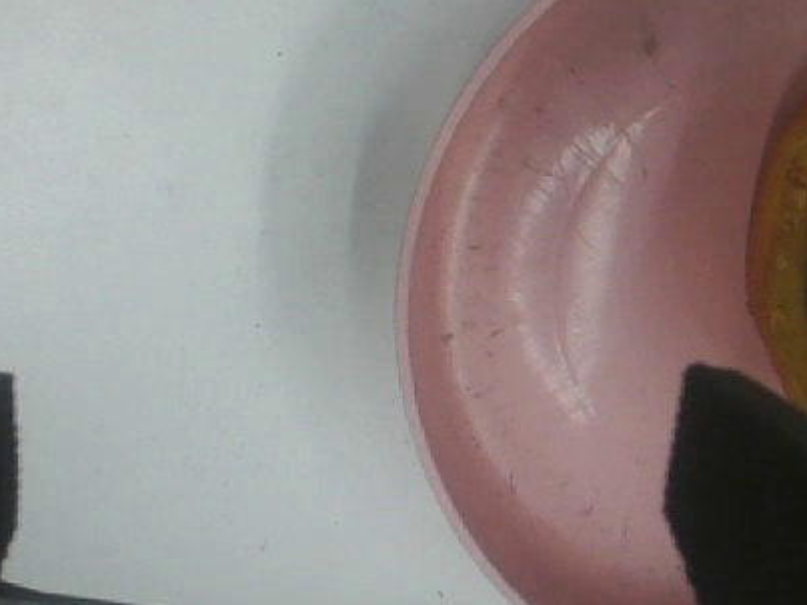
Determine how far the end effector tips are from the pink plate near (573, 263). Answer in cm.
15.9 centimeters
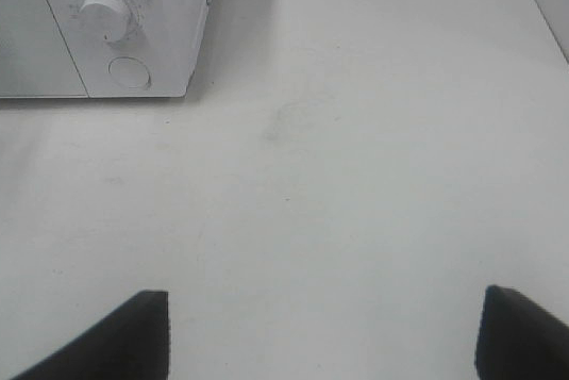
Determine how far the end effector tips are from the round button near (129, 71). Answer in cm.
43.7 centimeters
